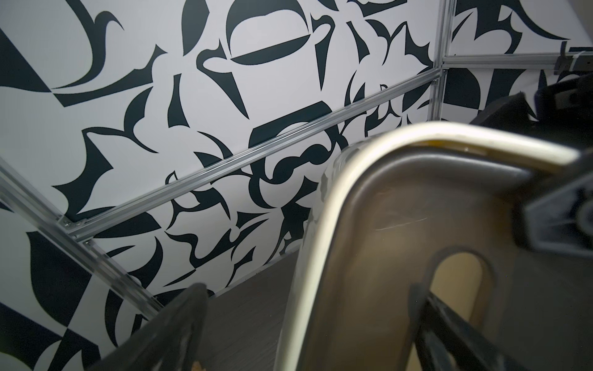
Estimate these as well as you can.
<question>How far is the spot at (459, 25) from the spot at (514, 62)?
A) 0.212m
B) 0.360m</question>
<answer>A) 0.212m</answer>
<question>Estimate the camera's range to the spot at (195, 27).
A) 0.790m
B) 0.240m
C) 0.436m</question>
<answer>C) 0.436m</answer>
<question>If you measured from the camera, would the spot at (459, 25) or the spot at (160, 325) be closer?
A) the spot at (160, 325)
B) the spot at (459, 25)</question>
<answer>A) the spot at (160, 325)</answer>
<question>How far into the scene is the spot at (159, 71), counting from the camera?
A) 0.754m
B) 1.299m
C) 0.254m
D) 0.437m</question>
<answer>D) 0.437m</answer>
